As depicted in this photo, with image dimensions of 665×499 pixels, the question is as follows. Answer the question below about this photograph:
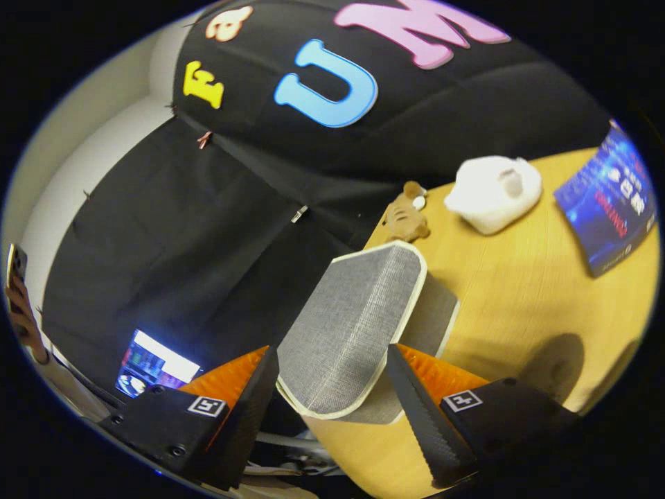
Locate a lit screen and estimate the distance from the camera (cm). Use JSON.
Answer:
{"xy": [158, 364], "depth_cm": 67.6}

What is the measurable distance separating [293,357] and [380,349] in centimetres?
15.9

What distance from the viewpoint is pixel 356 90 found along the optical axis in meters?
0.49

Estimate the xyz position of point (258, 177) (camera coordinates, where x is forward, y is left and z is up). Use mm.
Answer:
(1138, 400, 455)

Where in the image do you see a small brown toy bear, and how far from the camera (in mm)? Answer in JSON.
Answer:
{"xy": [407, 215], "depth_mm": 566}

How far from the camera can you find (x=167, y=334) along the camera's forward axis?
84.1cm

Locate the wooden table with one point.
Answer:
[528,291]

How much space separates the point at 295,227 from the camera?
1129 mm

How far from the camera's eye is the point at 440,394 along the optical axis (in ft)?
0.23

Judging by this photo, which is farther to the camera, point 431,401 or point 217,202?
point 217,202

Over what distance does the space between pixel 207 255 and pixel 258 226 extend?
304 millimetres

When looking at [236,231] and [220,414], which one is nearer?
[220,414]

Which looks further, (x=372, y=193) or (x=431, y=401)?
(x=372, y=193)

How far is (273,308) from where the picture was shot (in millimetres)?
1040

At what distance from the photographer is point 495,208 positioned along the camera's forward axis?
300 mm

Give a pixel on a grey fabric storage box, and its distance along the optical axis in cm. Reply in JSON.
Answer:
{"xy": [355, 326], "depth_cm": 25.1}

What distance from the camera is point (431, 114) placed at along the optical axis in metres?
0.45

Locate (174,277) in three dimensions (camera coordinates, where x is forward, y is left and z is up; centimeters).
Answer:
(91.7, 78.0, -14.9)

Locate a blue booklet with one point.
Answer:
(608, 201)

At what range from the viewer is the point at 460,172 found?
36.3 centimetres

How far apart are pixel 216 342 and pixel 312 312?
0.86 meters

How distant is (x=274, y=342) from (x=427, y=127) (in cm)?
118.3

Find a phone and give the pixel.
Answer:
[19, 265]
